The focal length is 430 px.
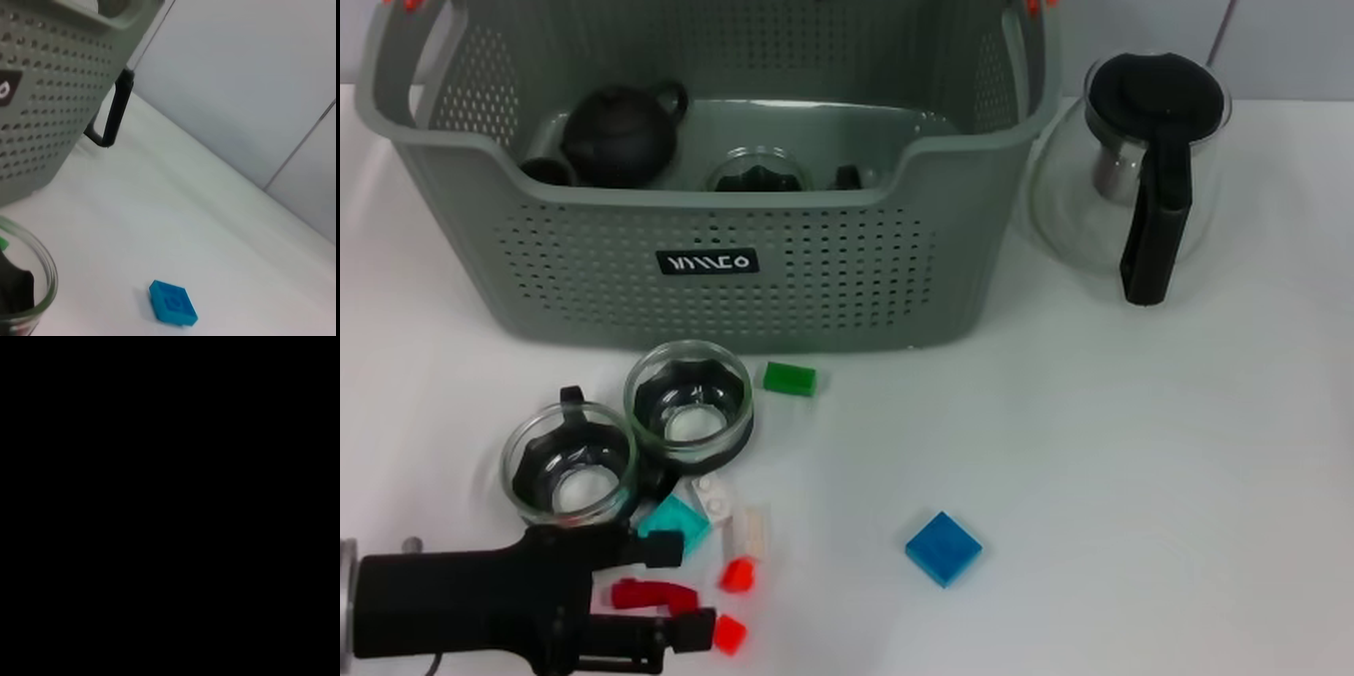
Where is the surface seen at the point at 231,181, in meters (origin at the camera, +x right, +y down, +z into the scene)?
(0.117, 0.025, 0.789)

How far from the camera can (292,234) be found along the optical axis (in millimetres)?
726

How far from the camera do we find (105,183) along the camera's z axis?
457 mm

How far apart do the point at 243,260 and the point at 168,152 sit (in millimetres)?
253

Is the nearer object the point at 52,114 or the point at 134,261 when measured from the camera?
the point at 52,114

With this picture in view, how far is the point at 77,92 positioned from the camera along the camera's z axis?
0.291m

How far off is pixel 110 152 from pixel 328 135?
0.476 meters

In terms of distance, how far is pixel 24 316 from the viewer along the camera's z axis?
18.1 cm

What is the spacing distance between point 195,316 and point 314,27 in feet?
2.190

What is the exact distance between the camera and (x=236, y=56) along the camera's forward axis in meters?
0.872

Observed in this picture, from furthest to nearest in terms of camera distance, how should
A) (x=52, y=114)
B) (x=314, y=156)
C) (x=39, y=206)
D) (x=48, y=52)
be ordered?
(x=314, y=156), (x=39, y=206), (x=52, y=114), (x=48, y=52)

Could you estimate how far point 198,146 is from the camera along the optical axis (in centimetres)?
87.4

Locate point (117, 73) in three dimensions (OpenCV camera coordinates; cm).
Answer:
(-3.9, -7.3, 33.1)

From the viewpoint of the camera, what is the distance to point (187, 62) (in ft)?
2.986

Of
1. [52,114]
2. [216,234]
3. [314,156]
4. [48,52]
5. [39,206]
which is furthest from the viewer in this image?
[314,156]

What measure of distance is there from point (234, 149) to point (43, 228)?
62.4cm

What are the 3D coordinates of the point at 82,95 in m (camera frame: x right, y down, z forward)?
(-0.060, -0.051, 0.302)

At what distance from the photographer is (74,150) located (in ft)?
1.586

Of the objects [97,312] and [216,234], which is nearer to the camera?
[97,312]

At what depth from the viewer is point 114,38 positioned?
0.283 meters

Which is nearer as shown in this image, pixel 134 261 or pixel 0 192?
pixel 0 192

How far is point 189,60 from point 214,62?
0.054 m

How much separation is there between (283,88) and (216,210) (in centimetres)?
36.4
